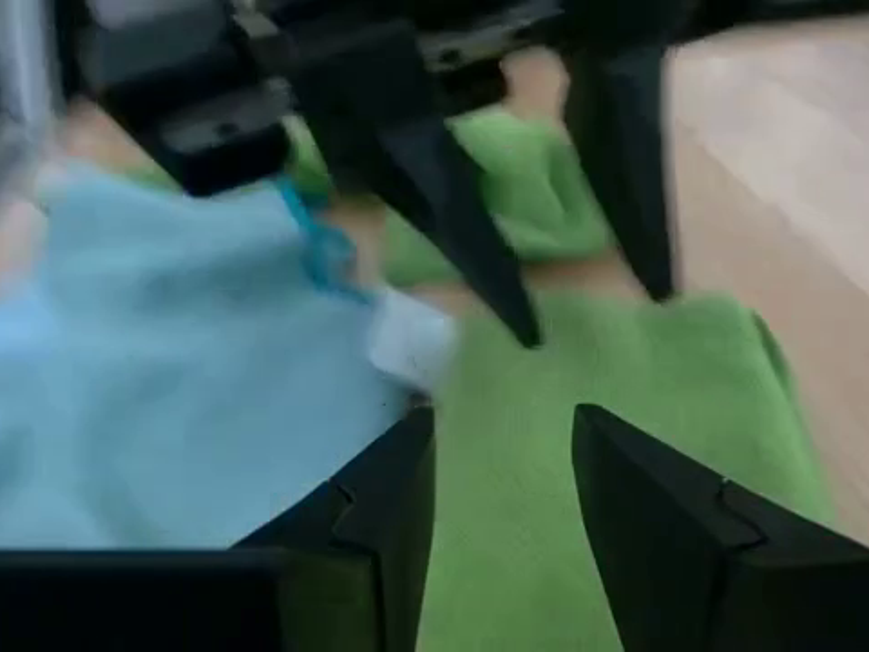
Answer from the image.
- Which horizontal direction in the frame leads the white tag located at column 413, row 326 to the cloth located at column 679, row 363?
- right
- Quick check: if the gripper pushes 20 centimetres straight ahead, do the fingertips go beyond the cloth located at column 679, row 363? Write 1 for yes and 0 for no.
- 1
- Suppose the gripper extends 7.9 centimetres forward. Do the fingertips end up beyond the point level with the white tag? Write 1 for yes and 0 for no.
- 0
